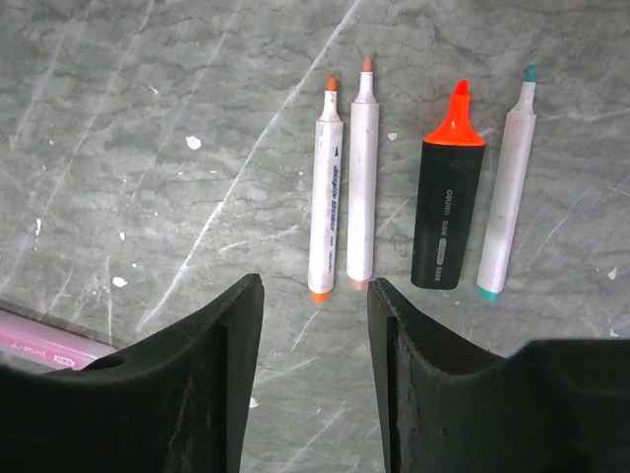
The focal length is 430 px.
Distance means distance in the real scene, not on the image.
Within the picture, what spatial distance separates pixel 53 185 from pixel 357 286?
0.171 meters

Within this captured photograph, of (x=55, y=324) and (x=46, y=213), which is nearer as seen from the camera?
(x=46, y=213)

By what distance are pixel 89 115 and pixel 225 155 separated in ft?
0.234

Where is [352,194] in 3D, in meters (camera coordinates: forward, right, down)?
(0.208, 0.019, -0.020)

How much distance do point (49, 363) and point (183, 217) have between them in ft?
0.412

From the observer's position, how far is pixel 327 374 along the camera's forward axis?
9.95 inches

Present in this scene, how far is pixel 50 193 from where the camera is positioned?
233 mm

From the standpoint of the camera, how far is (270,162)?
0.213 m

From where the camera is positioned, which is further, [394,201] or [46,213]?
[46,213]

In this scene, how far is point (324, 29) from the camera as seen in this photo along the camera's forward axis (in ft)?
0.620

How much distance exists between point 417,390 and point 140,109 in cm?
19.4

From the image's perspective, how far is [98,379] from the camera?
65 mm

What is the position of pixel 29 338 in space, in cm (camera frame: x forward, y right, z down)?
(25.5, -16.7, 6.0)

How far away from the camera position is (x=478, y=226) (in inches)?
8.33

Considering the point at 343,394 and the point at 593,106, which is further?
the point at 343,394

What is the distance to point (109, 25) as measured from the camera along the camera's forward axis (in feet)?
0.655

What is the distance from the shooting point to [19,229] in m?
0.243

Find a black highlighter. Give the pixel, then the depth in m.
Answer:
(447, 212), 0.196 m
